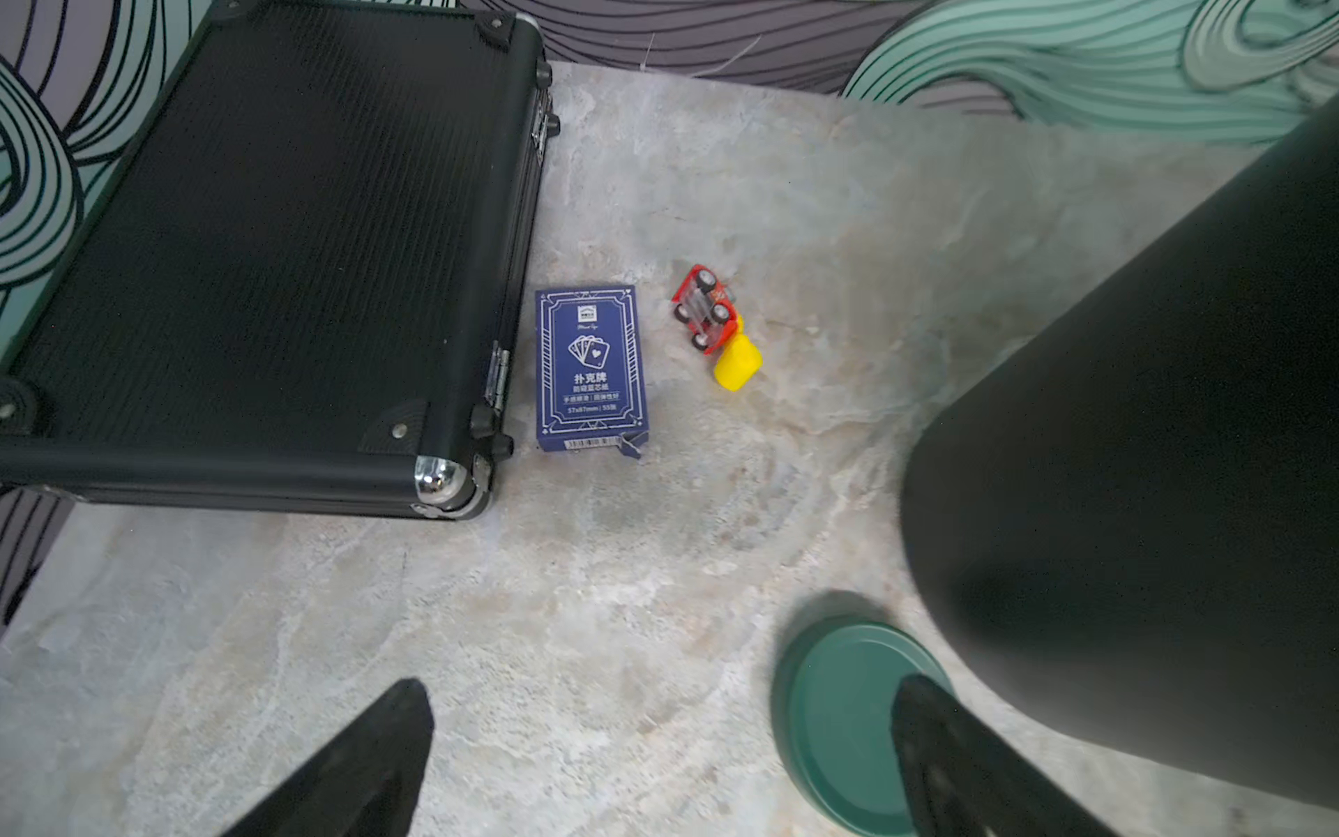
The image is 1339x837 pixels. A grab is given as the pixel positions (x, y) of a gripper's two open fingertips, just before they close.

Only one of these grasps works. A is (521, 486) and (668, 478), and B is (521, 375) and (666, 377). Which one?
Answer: B

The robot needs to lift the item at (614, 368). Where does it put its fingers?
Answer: [[525, 380], [661, 375]]

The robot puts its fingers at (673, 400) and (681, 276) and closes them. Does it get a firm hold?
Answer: No

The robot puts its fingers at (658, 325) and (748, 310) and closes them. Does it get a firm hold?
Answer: Yes

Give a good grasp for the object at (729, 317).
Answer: [[681, 356], [750, 318]]

